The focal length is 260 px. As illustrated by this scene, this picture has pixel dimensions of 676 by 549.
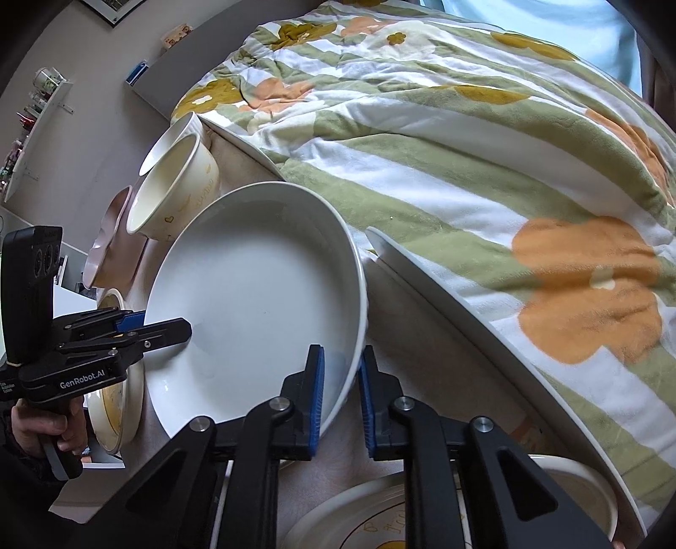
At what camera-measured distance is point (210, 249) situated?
168 mm

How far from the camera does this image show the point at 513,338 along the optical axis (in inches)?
8.96

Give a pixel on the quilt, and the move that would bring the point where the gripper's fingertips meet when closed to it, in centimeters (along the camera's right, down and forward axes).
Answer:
[465,148], offset (18.4, -24.0, 17.8)

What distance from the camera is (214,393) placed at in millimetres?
139

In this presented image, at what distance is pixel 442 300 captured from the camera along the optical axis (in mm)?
90

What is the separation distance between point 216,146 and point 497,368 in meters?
0.338

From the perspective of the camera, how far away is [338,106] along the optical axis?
0.421 m

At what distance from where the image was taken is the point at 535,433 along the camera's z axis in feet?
0.237

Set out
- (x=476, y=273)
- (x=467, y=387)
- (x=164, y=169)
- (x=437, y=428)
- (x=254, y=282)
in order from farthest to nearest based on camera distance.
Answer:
(x=476, y=273), (x=164, y=169), (x=254, y=282), (x=467, y=387), (x=437, y=428)

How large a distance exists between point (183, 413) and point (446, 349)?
0.494 ft

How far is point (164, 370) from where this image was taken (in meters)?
0.142

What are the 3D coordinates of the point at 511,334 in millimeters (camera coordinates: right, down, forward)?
(184, 50, 230)

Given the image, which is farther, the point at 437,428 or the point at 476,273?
the point at 476,273

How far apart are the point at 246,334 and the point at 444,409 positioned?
0.112 meters

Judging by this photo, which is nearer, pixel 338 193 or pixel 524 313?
pixel 524 313

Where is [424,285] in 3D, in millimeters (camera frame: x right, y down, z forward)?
(33, -1, 96)

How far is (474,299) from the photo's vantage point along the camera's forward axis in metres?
0.262

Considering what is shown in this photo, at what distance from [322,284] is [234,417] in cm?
9.3
